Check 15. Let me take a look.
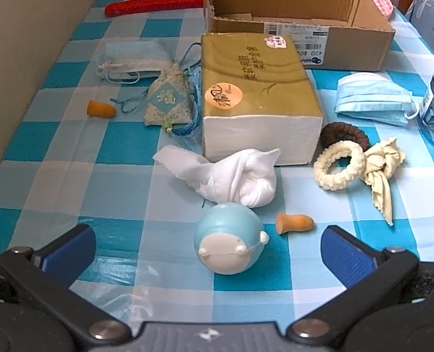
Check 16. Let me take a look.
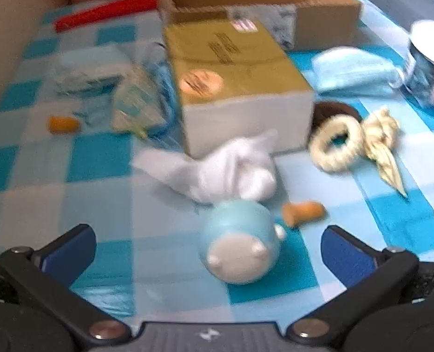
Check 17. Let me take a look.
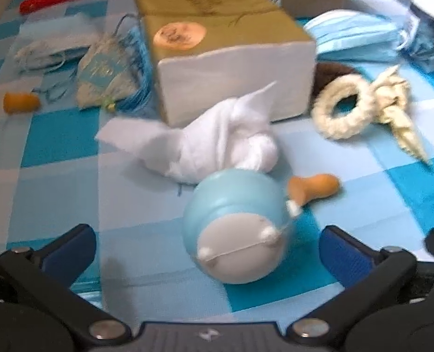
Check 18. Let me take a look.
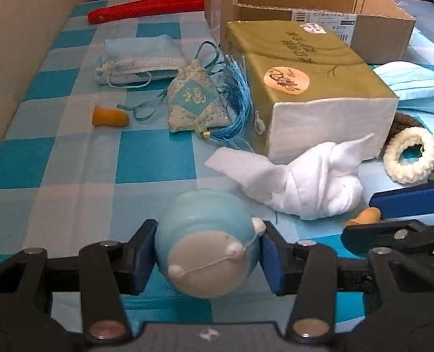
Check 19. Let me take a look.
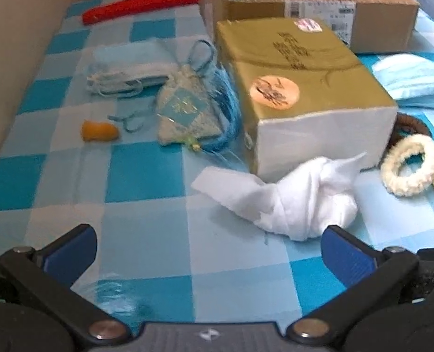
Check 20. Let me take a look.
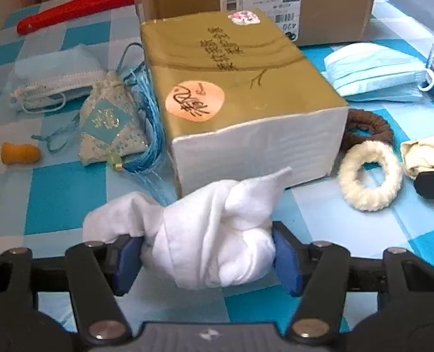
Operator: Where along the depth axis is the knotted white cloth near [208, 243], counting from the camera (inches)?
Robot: ~5.1 inches
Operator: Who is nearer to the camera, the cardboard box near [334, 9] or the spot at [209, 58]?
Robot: the spot at [209, 58]
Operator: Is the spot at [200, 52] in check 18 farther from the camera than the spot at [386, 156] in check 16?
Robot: yes
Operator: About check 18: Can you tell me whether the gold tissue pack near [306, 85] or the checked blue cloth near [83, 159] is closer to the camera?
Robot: the gold tissue pack
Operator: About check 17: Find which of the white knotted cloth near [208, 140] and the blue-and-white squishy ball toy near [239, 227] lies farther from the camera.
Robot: the white knotted cloth
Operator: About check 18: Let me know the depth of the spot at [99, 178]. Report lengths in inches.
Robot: ~9.1 inches
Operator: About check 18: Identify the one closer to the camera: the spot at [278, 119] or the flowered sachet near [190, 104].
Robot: the spot at [278, 119]
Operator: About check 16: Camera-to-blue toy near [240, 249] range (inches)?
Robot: ~6.9 inches
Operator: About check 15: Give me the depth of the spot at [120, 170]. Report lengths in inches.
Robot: ~11.9 inches
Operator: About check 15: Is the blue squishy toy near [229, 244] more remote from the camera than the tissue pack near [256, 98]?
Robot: no
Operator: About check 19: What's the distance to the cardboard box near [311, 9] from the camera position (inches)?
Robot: ~11.4 inches
